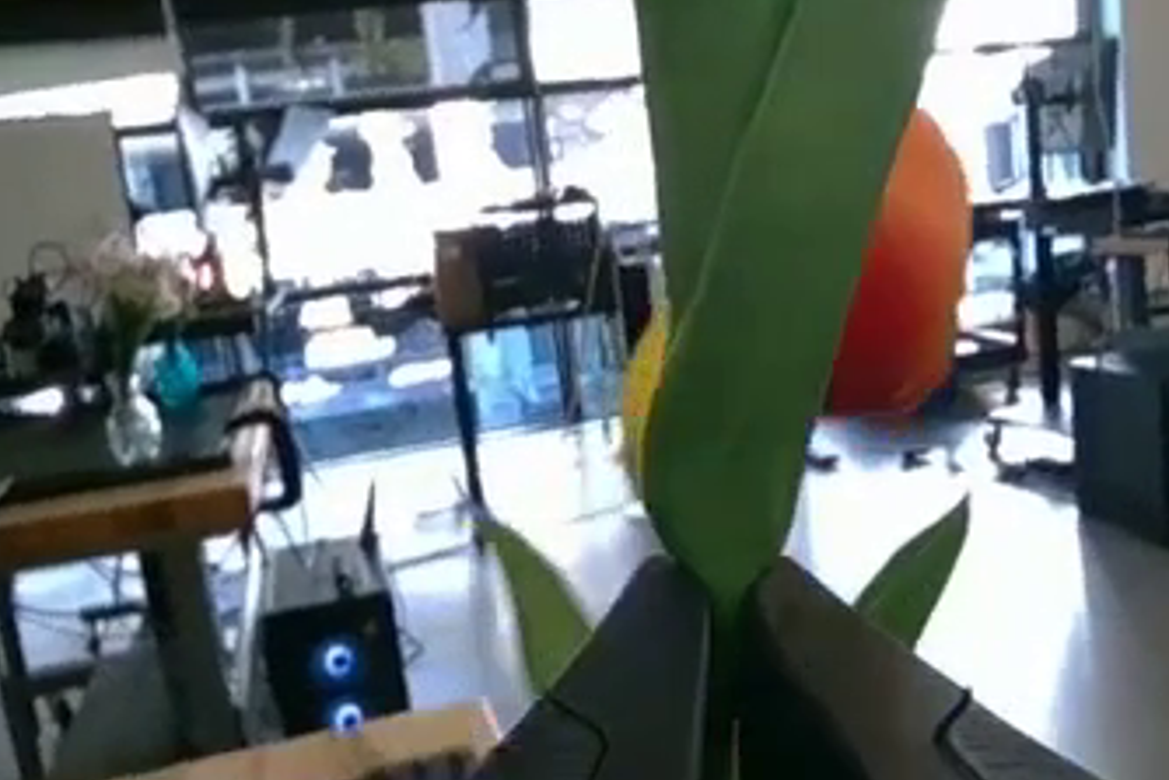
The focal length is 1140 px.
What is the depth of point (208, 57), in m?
4.490
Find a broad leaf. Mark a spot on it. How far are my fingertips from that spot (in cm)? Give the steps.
Where the fingertips would meet: pixel (740, 613), depth ≈ 10.9 cm
Broad leaf: pixel (764, 313), depth ≈ 8.9 cm
Forward = object depth - fingertip depth = 8.9 - 10.9 = -2.0 cm
Right of the fingertips ≈ 0.0 cm
Down from the fingertips ≈ -2.7 cm
Straight-line distance = sqrt(forward^2 + right^2 + down^2) = sqrt((-2.0)^2 + 0.0^2 + (-2.7)^2) = 3.4 cm
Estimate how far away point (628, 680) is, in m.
0.077
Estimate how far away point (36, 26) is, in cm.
438.1
